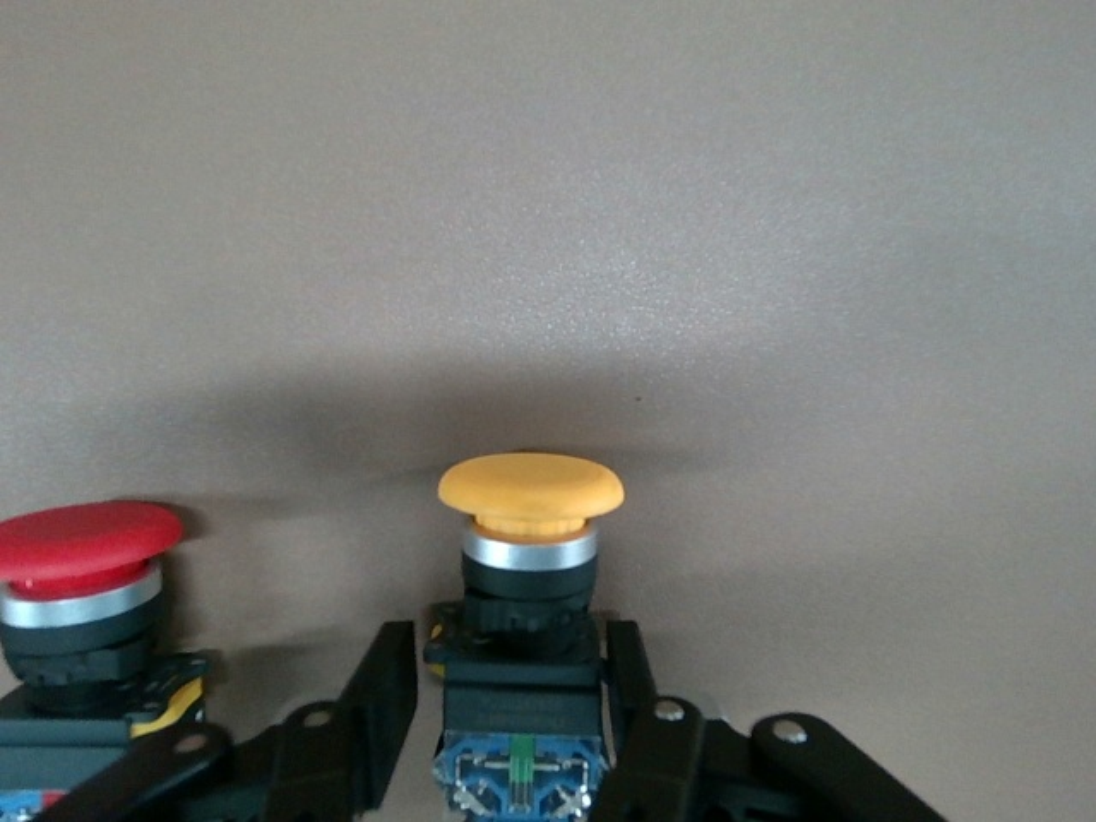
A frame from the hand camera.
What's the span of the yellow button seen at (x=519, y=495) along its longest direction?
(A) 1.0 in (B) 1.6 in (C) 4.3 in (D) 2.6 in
B

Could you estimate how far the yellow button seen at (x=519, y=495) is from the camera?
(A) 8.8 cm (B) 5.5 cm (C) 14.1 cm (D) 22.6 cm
C

